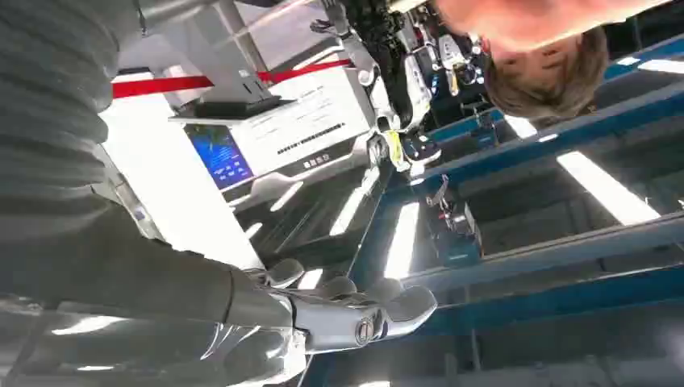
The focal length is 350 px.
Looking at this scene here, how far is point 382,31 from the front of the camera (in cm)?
186.7

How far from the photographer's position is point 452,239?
2.281 m

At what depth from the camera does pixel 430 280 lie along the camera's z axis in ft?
7.932

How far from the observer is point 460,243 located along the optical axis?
2256mm
